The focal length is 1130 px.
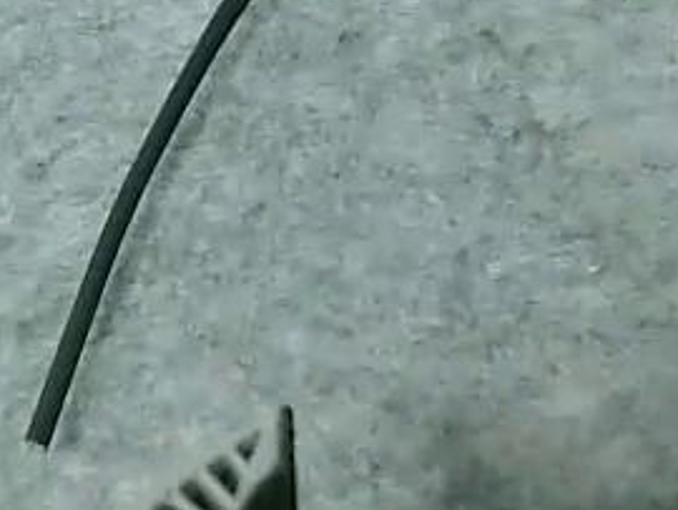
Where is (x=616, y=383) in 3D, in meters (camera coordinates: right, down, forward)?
(0.047, 0.022, 0.190)

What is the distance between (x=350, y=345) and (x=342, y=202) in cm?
3.3

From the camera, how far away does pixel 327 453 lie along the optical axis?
0.197 meters

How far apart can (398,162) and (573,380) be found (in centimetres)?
6.0

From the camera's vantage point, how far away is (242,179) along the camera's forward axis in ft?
0.771

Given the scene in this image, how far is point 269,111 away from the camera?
24.3cm

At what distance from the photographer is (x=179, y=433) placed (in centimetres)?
20.6

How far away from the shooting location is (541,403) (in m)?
0.192

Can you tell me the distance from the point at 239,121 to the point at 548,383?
92mm

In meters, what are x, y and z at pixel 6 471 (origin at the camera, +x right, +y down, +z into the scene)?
(-0.060, 0.039, 0.211)

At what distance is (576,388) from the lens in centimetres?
19.1

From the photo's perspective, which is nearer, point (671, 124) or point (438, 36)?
point (671, 124)

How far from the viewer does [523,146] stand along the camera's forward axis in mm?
222

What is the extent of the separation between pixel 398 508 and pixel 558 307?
0.150 feet

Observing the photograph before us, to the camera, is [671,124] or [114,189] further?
[114,189]

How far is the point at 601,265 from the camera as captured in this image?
0.665 ft

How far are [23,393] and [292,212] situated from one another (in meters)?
0.062

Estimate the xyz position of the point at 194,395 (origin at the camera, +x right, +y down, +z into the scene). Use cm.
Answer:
(-2.6, 2.6, 21.0)

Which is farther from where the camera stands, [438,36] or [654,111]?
[438,36]

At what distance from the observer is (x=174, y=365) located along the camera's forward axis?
21.4cm

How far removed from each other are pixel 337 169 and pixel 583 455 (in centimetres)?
7.9
